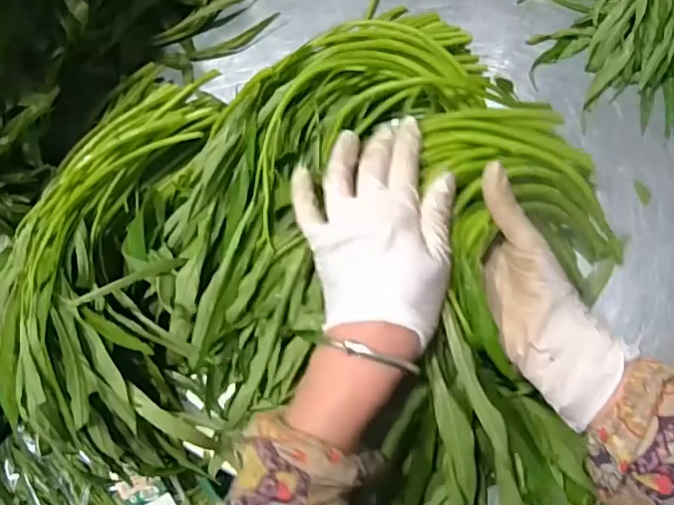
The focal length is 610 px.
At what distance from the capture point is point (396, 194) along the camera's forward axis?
35.4 cm

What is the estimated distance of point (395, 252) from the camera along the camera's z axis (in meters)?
0.338

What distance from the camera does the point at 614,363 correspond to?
0.316 m

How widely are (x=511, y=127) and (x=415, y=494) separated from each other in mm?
260

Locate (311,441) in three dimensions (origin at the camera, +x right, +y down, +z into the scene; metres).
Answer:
(-0.014, 0.099, 0.310)

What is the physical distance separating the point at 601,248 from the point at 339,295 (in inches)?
7.68

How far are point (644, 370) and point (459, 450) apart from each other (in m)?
0.122

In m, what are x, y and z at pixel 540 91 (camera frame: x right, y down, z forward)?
(0.161, -0.127, 0.453)

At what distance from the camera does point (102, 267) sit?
44.8 centimetres

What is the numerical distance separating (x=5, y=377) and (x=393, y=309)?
12.90 inches

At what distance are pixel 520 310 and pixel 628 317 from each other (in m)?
0.117

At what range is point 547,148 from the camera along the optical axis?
1.253 ft

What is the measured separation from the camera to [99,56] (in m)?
0.515

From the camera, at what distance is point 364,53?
42.5 centimetres

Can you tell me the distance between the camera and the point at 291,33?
51.5 centimetres

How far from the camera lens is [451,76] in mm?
427

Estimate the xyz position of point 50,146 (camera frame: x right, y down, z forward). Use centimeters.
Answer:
(-26.2, -9.5, 50.8)
